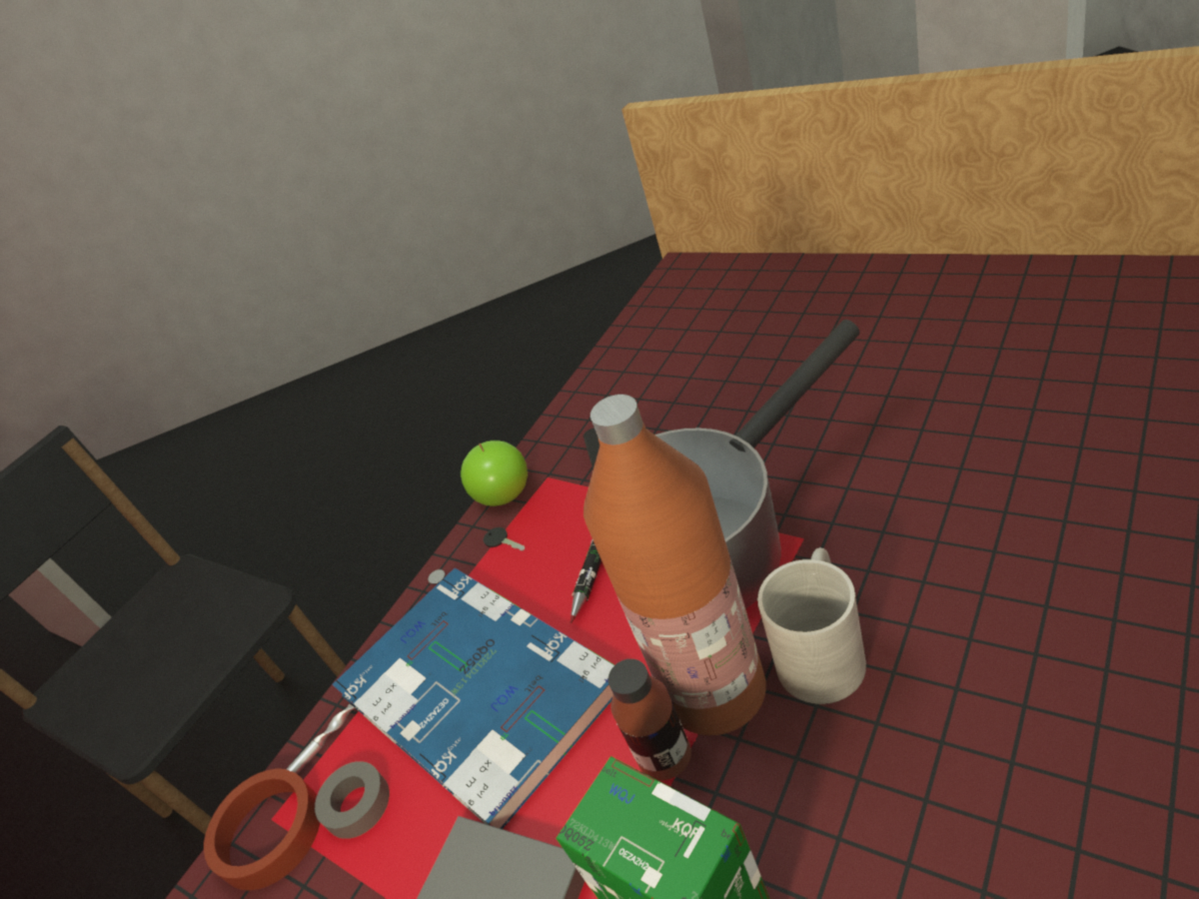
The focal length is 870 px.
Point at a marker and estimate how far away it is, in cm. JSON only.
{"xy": [586, 580], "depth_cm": 85.0}
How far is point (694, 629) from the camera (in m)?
0.618
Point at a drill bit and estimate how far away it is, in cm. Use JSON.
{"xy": [319, 741], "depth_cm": 80.8}
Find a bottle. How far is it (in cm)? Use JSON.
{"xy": [672, 571], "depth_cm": 57.8}
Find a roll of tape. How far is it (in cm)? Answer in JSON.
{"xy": [238, 811], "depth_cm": 77.1}
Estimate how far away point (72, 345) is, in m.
3.116
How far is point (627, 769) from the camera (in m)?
0.539
